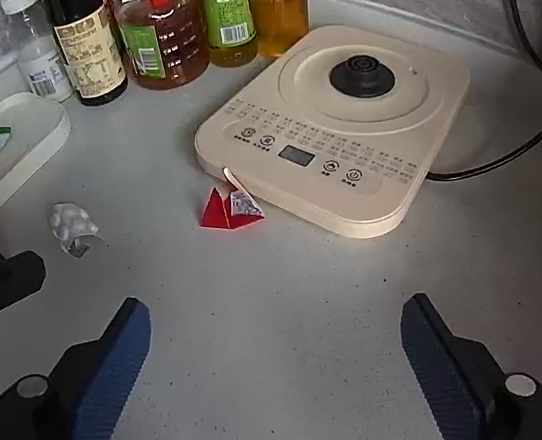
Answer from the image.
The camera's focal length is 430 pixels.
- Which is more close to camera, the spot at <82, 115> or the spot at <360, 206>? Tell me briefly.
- The spot at <360, 206>, I think.
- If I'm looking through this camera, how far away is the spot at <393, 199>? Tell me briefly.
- Roughly 26.7 centimetres.
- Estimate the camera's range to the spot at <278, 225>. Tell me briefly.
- Estimated at 29.8 centimetres.
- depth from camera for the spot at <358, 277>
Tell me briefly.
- Looks like 26.8 centimetres.
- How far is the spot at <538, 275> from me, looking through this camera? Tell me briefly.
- Depth: 25.0 centimetres.
